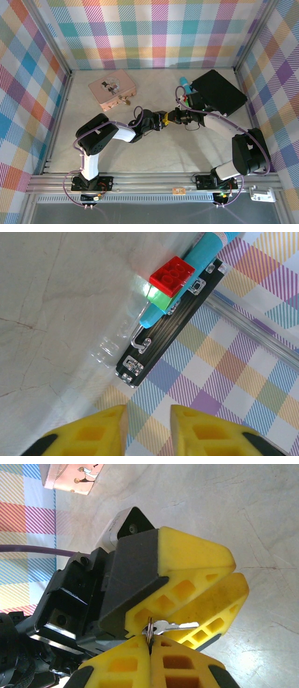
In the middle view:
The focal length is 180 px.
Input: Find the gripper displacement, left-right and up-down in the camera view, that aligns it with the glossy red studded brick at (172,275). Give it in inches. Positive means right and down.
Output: 1.2, -2.0
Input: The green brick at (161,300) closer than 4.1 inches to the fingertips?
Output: No
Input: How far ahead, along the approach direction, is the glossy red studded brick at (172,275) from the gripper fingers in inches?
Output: 6.8
